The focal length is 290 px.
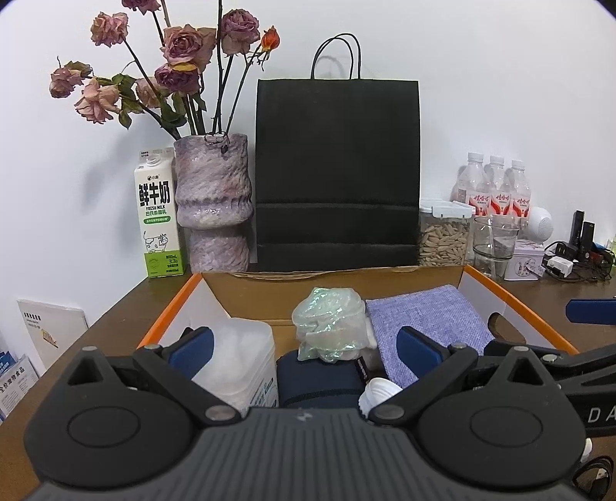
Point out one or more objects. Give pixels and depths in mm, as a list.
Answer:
- orange-edged cardboard box (516, 305): 224 mm
- translucent tub (239, 358): 163 mm
- purple woven pouch (427, 324): 226 mm
- milk carton (158, 220): 457 mm
- white ribbed cap (379, 391): 175 mm
- black paper bag (335, 174): 418 mm

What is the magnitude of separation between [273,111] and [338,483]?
0.444 meters

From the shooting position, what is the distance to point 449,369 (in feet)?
0.252

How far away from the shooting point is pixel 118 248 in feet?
1.901

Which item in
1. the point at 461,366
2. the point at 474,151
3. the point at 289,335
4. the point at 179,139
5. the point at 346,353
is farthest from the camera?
the point at 474,151

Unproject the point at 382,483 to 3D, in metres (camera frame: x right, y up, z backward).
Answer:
(0.014, -0.040, -0.038)

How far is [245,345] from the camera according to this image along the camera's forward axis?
6.80 inches

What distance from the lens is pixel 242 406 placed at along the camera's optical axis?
0.484ft

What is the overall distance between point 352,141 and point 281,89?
137 millimetres

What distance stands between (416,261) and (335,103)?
0.282 m

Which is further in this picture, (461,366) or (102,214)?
(102,214)

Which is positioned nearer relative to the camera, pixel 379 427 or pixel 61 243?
pixel 379 427

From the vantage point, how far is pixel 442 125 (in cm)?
48.4

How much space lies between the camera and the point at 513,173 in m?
0.482

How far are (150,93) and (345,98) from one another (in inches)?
13.00

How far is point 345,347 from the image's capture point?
8.19 inches

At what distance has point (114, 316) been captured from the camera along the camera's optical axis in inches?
13.74

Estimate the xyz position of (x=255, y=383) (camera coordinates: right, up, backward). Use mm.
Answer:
(-30, -75, -158)
